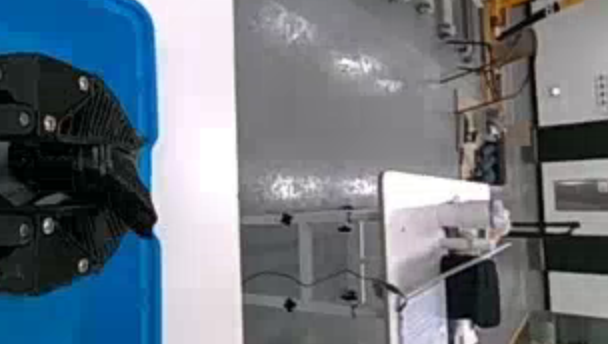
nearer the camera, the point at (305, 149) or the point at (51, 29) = the point at (51, 29)
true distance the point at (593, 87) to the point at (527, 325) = 4.49 m
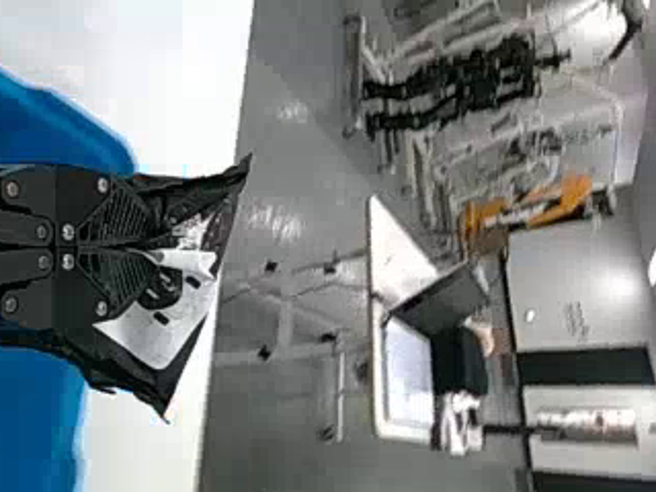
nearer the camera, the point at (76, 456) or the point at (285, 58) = the point at (76, 456)
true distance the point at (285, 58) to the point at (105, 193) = 2.50 m
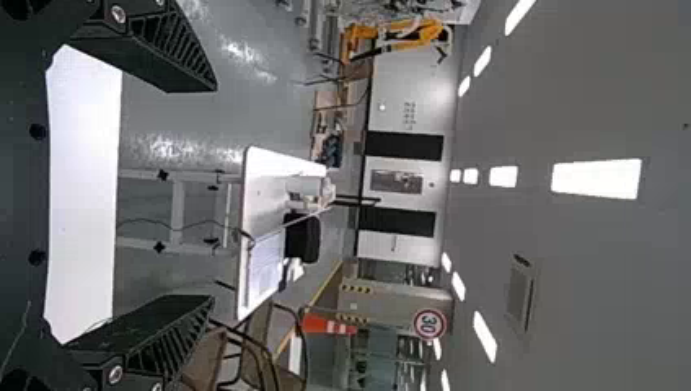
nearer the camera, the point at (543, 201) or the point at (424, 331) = the point at (543, 201)
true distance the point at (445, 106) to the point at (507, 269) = 6.18 m
